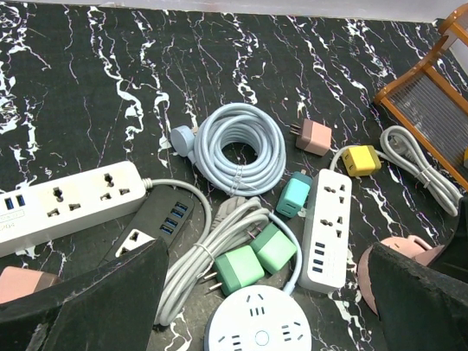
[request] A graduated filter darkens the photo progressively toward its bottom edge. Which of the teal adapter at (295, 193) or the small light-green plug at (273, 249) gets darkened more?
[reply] the small light-green plug
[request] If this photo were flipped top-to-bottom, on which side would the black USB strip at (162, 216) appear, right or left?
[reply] left
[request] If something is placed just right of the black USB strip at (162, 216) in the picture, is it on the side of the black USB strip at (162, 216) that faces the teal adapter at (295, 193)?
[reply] yes
